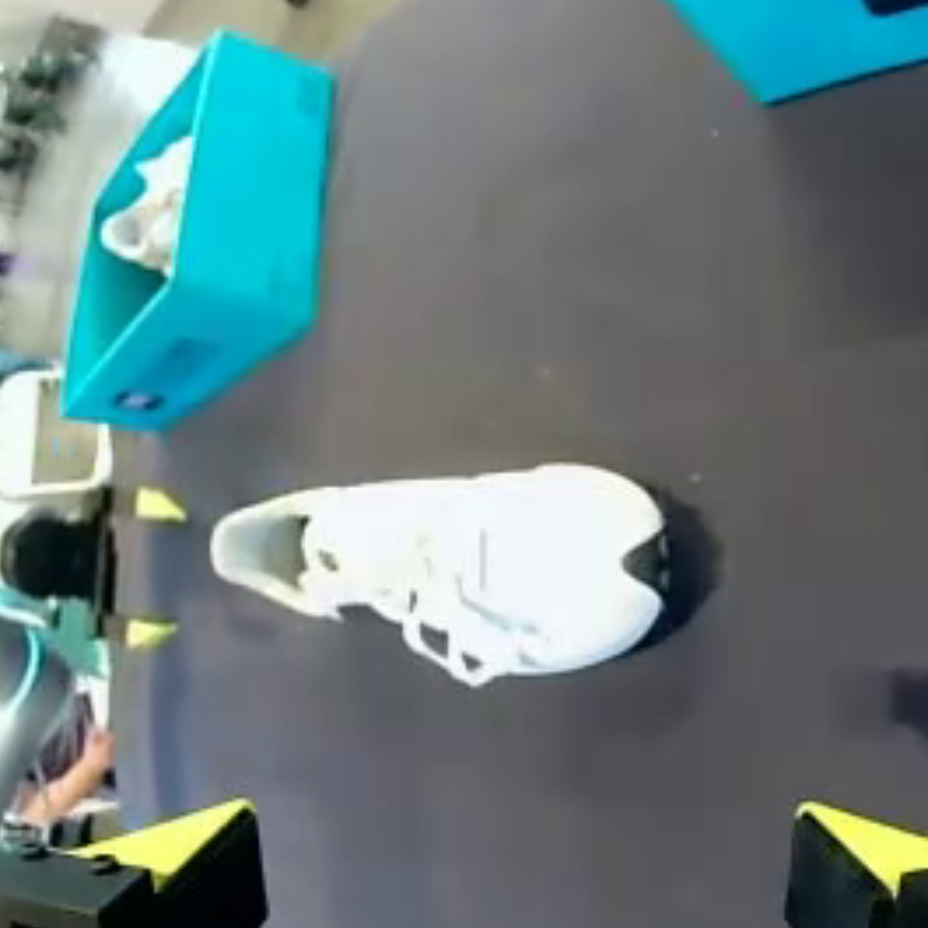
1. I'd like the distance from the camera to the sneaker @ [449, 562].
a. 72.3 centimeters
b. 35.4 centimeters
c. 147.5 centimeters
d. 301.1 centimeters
b
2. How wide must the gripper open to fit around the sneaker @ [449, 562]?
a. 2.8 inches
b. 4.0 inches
b
